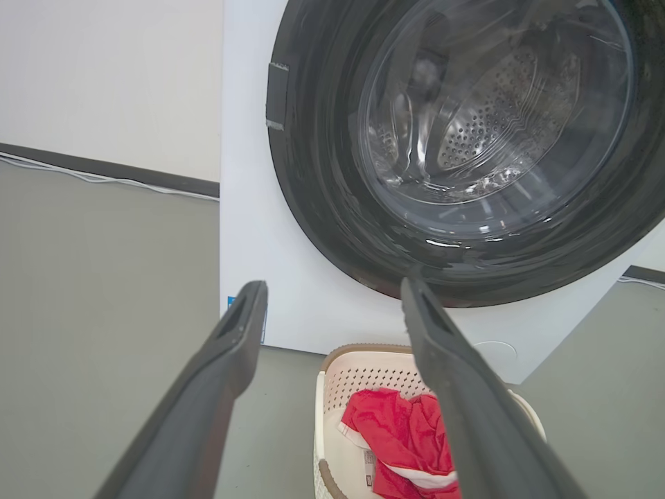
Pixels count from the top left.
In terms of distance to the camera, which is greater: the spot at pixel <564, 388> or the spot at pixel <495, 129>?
the spot at pixel <564, 388>

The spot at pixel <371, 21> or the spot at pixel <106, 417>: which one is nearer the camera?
the spot at pixel <371, 21>

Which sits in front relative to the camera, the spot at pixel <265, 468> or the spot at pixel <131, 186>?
the spot at pixel <265, 468>

